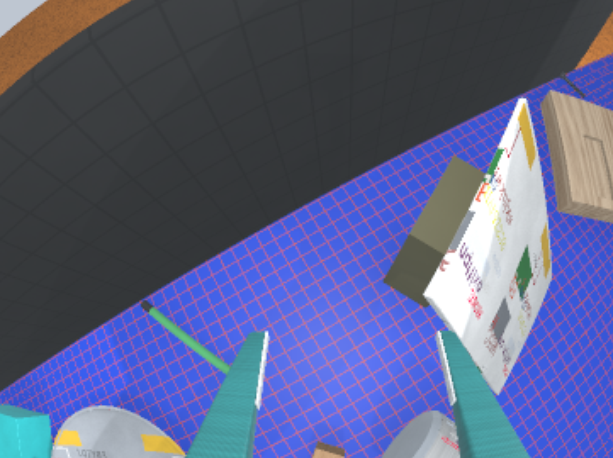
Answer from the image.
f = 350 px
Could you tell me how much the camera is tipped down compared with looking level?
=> 69 degrees
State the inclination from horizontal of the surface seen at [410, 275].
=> 90 degrees
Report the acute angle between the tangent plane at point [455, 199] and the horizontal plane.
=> 0 degrees
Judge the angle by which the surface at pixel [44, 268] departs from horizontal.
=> 90 degrees
